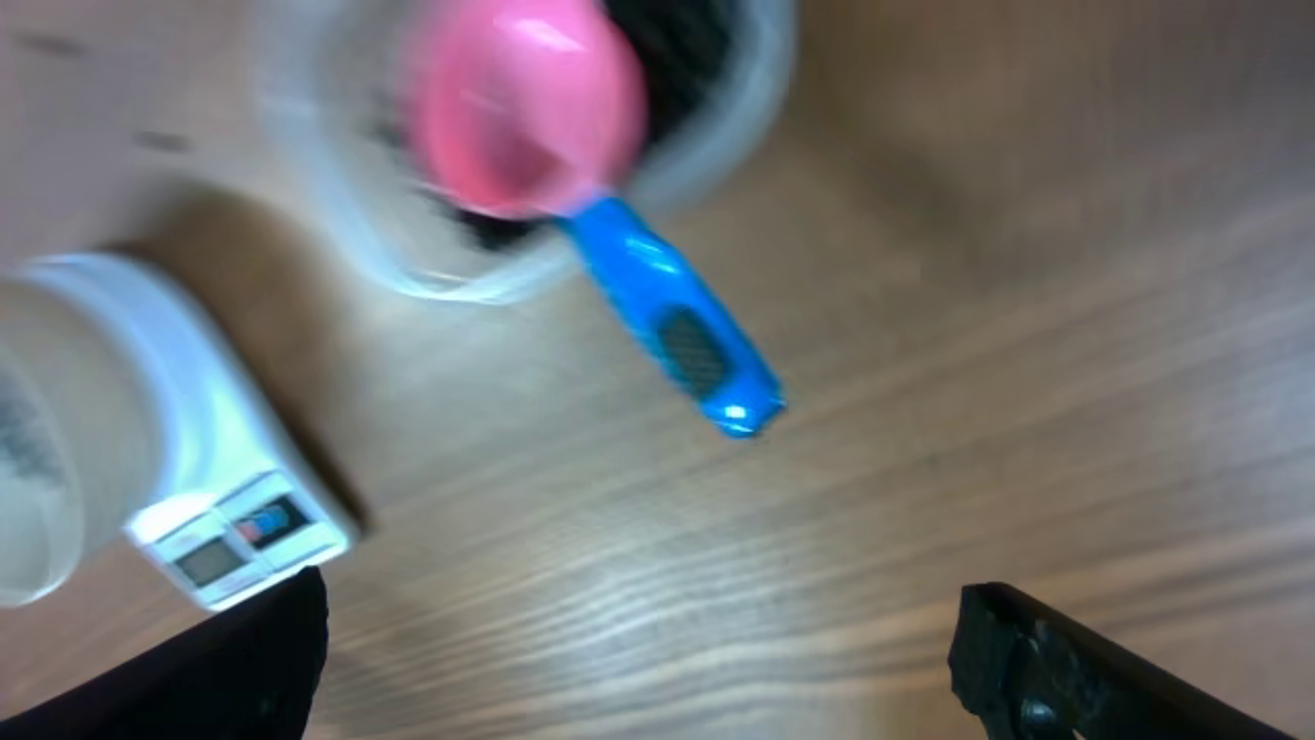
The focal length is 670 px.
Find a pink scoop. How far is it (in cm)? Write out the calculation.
Position in the image: (527, 83)
Edges: (409, 108), (642, 108)
Size in the image = 642 - 409 = 233 px
Actual size ≈ 7.8 cm
Distance from the camera = focal length × actual size / size in the image = 670 × 7.8 / 233 = 22.4 cm
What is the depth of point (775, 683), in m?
0.335
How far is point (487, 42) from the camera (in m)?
0.211
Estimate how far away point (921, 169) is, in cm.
23.6
